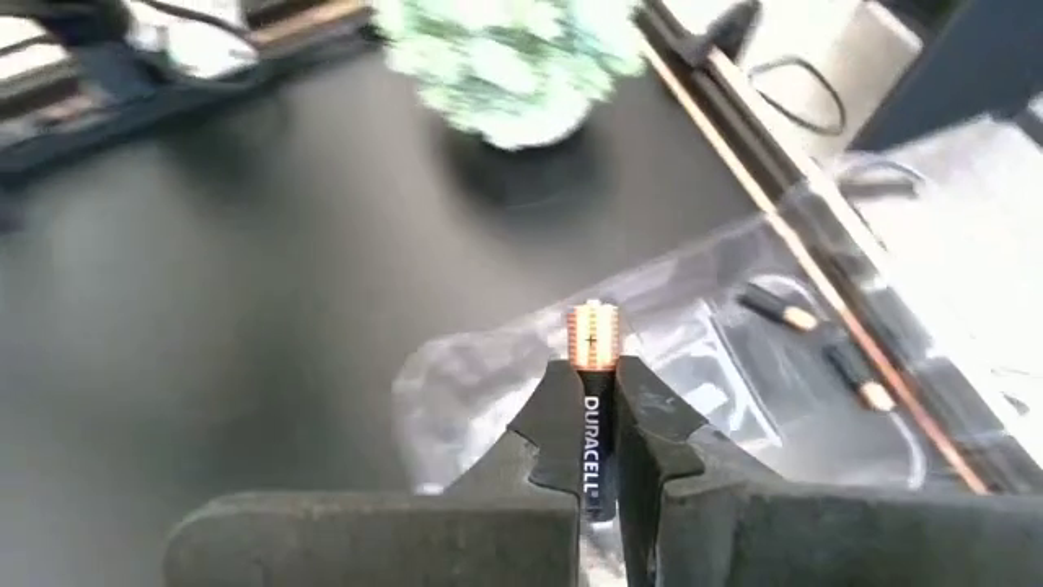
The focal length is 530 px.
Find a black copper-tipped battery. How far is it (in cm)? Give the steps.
Pixel: (770, 304)
Opposite edges: (744, 292), (814, 327)
Size in the image = sqrt((814 - 744)**2 + (327 - 292)**2) = 78 px
Physical size ~ 4.5 cm
Distance from the camera = focal length * physical size / size in the image = 530 * 4.5 / 78 = 30.6 cm
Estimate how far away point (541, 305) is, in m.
0.335
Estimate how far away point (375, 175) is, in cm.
37.9
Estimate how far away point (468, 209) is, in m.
0.365
